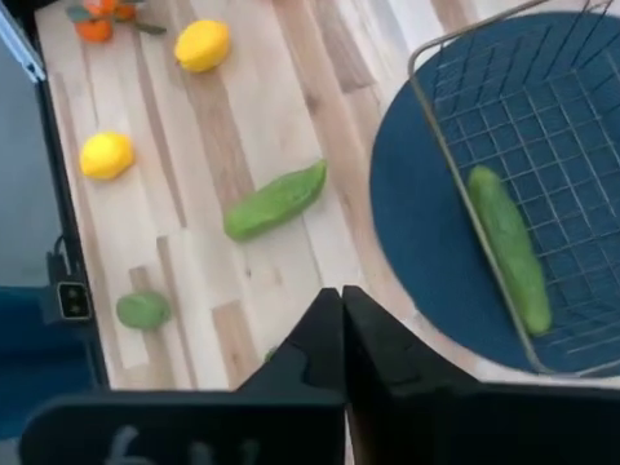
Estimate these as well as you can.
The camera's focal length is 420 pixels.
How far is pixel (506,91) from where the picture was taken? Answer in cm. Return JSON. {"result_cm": 46.1}
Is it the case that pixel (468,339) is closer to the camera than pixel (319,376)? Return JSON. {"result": false}
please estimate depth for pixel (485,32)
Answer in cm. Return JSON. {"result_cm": 47.5}
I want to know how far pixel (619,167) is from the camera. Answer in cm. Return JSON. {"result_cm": 43.1}
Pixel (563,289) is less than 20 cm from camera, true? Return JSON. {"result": false}
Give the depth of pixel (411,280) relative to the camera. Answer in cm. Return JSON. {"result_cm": 44.6}
